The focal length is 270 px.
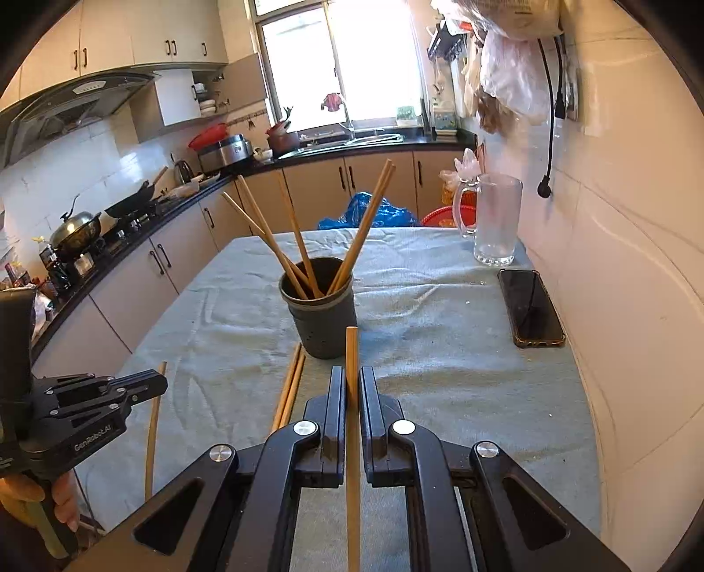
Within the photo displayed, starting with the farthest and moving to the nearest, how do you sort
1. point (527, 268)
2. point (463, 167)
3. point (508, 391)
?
point (463, 167) > point (527, 268) > point (508, 391)

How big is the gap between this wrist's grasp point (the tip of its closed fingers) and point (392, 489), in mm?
153

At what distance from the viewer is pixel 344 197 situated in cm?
145.0

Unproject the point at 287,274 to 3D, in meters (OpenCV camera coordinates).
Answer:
(-0.068, -0.034, 0.300)

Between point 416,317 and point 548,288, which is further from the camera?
point 548,288

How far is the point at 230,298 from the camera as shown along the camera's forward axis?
1.534 feet

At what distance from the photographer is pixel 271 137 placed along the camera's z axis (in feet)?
5.08

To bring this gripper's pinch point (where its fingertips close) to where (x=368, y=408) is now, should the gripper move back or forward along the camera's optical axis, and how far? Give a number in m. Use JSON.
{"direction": "back", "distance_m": 0.043}

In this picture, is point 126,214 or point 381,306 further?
point 126,214

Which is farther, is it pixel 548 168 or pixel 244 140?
pixel 244 140

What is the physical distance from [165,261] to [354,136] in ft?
4.58

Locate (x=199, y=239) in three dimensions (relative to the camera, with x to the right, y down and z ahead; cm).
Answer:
(-78.9, -34.7, 126.3)

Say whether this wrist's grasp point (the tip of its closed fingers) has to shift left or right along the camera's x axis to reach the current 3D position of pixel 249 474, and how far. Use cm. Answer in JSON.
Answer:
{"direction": "left", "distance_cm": 2.7}

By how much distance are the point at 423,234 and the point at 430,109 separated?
1.46 meters

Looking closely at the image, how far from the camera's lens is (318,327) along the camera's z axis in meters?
0.29

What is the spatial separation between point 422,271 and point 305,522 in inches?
15.67

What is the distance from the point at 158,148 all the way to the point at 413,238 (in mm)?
1914

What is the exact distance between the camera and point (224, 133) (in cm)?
161.9

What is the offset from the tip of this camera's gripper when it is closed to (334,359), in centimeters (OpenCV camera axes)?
(-1.7, 3.3, 20.3)

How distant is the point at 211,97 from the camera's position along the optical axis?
4.812 ft

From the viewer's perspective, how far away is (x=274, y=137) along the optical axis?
1546 mm

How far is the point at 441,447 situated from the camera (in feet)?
0.21

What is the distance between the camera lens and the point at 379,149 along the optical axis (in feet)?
4.07

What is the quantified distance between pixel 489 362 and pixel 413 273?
0.21 metres

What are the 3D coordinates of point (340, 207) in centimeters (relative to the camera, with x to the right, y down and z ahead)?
(-4.0, -55.6, 149.6)

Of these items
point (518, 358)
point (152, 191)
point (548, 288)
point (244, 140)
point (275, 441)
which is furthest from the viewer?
point (244, 140)

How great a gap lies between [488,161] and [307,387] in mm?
1171
